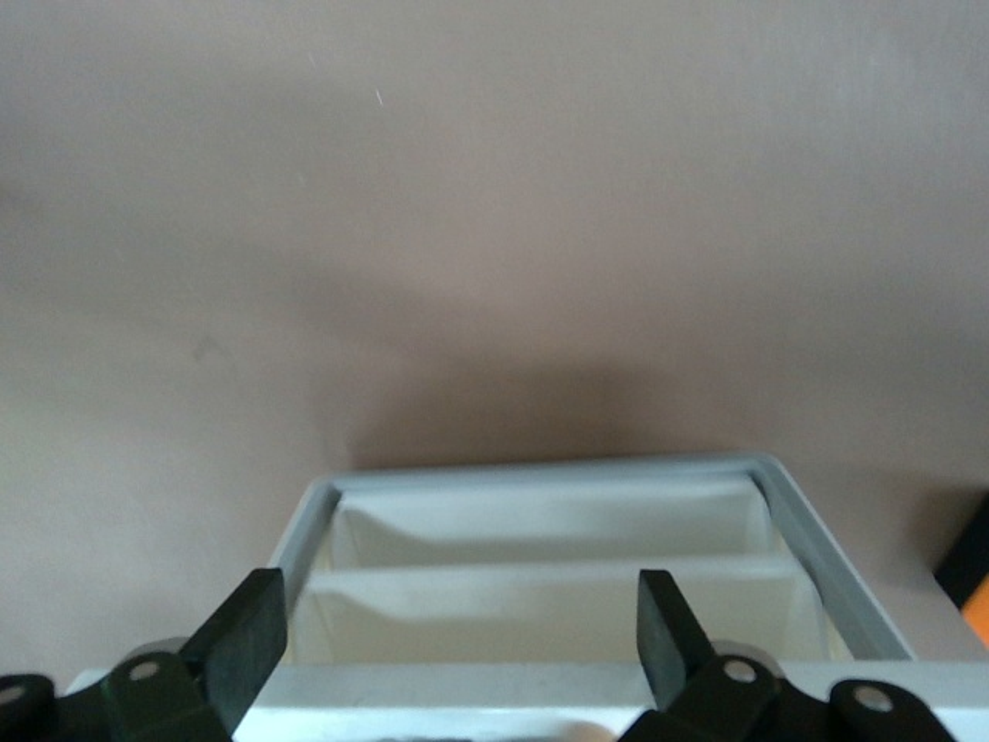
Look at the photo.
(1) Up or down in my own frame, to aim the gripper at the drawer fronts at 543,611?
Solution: To aim directly at the drawer fronts at 543,611, the end effector must shift, in its own frame, down.
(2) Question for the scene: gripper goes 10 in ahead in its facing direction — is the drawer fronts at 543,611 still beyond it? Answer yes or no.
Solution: no
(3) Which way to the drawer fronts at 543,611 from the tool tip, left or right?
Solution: Relative to the end effector, the drawer fronts at 543,611 falls on the right.
